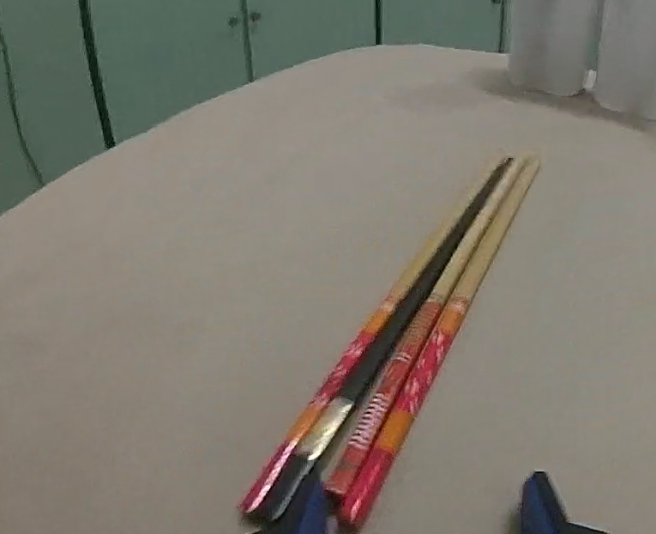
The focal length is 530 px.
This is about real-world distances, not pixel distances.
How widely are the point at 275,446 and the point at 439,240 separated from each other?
115mm

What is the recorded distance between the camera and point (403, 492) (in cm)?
12.4

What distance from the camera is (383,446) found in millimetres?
133

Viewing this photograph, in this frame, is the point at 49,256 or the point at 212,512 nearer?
the point at 212,512

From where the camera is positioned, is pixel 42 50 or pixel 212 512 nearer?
pixel 212 512

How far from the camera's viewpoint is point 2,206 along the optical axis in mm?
1307

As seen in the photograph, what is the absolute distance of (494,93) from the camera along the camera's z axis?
409 mm

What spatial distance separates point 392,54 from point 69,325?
477 millimetres

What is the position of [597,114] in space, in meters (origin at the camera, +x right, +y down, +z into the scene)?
(0.204, -0.128, 0.366)

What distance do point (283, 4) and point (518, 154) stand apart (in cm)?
136.8

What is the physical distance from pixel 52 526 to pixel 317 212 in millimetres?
178

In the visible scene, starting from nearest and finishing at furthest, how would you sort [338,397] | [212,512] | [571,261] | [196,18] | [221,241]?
1. [212,512]
2. [338,397]
3. [571,261]
4. [221,241]
5. [196,18]

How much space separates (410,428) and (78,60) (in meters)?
1.45

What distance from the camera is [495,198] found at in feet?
0.81

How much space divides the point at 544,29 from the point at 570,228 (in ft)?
0.79

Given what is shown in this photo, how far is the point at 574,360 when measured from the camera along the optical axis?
15.6 centimetres

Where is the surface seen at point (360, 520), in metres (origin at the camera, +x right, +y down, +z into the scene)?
(0.006, 0.061, 0.117)

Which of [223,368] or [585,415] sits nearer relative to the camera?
[585,415]

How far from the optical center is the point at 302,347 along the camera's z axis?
0.574 ft

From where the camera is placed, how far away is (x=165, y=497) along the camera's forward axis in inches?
5.14

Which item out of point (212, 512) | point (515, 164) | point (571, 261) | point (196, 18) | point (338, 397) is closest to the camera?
point (212, 512)

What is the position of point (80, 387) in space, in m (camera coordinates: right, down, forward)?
(-0.090, 0.039, 0.171)

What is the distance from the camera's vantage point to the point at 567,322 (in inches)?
6.74
